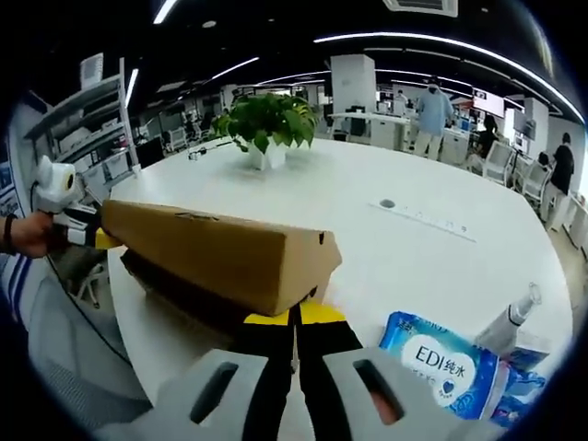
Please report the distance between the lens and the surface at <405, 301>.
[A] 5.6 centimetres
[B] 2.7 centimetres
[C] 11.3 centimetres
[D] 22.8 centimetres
D
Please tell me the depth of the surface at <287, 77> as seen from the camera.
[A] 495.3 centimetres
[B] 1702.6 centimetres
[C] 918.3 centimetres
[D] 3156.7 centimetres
A
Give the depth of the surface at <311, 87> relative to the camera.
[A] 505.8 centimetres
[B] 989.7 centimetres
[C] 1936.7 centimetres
A
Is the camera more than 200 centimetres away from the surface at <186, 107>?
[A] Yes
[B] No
A
